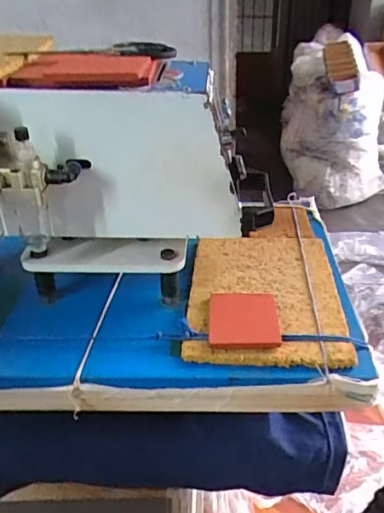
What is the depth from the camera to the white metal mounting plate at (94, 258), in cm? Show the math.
Edges: (21, 255), (185, 255)
True size across the view ≈ 18.6 cm
Size in pixels = 185 - 21 = 164 px
Focal length ≈ 470 px
Distance = focal length · true size / size in pixels = 470 · 18.6 / 164 = 53.3 cm
